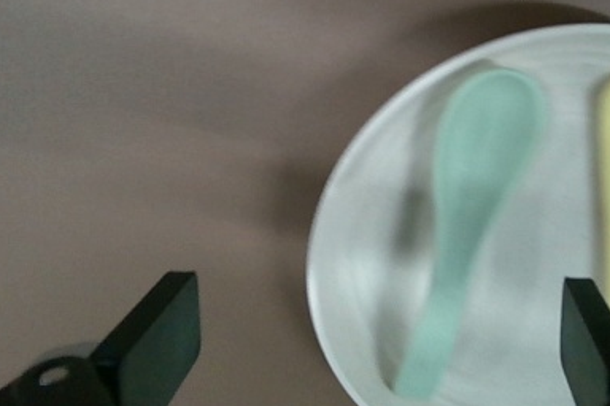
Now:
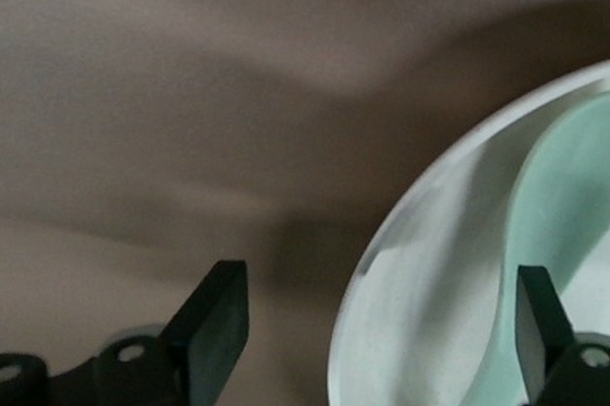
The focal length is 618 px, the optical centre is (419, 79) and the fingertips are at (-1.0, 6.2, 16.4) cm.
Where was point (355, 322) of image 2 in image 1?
[325, 251]
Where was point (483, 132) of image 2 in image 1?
[402, 106]
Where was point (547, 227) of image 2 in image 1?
[467, 181]
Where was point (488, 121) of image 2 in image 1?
[400, 94]
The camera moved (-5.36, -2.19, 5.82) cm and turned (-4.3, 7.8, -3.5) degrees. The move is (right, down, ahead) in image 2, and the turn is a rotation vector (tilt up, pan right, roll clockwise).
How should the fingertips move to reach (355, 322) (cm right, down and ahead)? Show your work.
Match in image 1: (325, 251)
Lens distortion: small
Corrected for the turn = (325, 251) rotated by (4.3, -7.8, 3.5) degrees = (230, 198)
Shift in x = 230 - 355 = -125 px
Pixels from centre = 230 - 419 = -189 px
Depth = (focal length × move right - pixels from centre × move ahead) / shift = (618 × (-5.36) - (-189) × 5.82) / (-125) = (-3312.48 - (-1099.98)) / (-125) = -2212.5 / (-125) = 17.7 cm
Right of the camera = (x - centre x) × depth / focal length = (355 - 419) × 17.7 / 618 = -1.8 cm
Down from the camera = (y - centre y) × depth / focal length = (322 - 79) × 17.7 / 618 = 7.0 cm
Offset = (right, down, depth) - fingertips = (-1.8, 7.0, 17.7) - (-1.0, 6.2, 16.4) = (-0.8, 0.8, 1.3) cm
Would the fingertips close on that exact spot? maybe
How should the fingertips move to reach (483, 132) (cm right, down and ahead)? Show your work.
Match in image 1: (402, 106)
Lens distortion: small
Corrected for the turn = (402, 106) rotated by (4.3, -7.8, 3.5) degrees = (317, 56)
Shift in x = 317 - 483 = -166 px
Pixels from centre = 317 - 419 = -102 px
Depth = (focal length × move right - pixels from centre × move ahead) / shift = (618 × (-5.36) - (-102) × 5.82) / (-166) = (-3312.48 - (-593.64)) / (-166) = -2718.84 / (-166) = 16.4 cm
Right of the camera = (x - centre x) × depth / focal length = (483 - 419) × 16.4 / 618 = 1.7 cm
Down from the camera = (y - centre y) × depth / focal length = (132 - 79) × 16.4 / 618 = 1.4 cm
Offset = (right, down, depth) - fingertips = (1.7, 1.4, 16.4) - (-1.0, 6.2, 16.4) = (2.7, -4.8, 0.0) cm
Would the fingertips close on that exact spot? no
